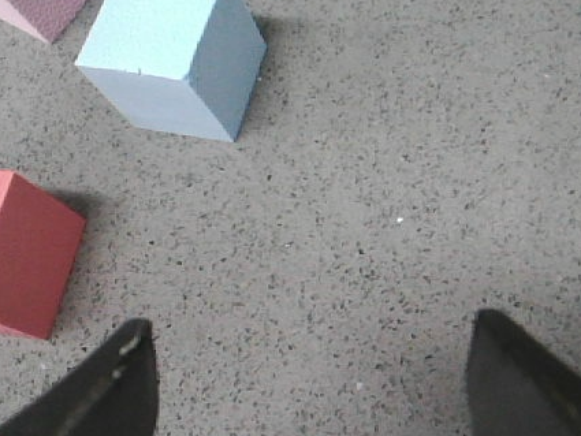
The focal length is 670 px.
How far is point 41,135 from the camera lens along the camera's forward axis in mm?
379

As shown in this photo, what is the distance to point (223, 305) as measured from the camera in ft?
1.032

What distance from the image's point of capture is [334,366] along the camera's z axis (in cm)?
29.1

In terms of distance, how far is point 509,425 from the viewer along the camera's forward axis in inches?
3.88

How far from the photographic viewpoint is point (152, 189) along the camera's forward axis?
13.67 inches

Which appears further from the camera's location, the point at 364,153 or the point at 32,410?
the point at 364,153

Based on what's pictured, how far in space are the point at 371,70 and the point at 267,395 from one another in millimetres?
166

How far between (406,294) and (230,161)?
0.369 feet

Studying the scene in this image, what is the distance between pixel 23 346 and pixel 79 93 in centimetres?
14.1

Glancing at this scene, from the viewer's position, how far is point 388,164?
12.54 inches

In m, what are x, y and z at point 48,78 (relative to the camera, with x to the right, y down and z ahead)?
(-0.140, -0.081, 0.394)

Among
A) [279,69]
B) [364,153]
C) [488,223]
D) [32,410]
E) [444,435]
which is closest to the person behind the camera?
[32,410]

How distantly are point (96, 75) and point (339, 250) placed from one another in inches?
5.43

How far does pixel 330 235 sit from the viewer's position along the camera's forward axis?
1.027 ft

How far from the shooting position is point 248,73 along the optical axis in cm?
34.5

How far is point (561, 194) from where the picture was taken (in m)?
0.292

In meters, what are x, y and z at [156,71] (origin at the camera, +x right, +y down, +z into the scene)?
(-0.058, -0.064, 0.293)

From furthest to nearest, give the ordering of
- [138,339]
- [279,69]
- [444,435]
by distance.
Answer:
[279,69]
[444,435]
[138,339]

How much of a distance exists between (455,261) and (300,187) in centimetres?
8.2

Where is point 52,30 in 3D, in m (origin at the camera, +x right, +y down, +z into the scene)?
(-0.140, -0.110, 0.398)

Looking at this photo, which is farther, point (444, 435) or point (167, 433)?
point (167, 433)

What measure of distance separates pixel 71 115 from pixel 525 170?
244mm

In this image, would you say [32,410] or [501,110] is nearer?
[32,410]
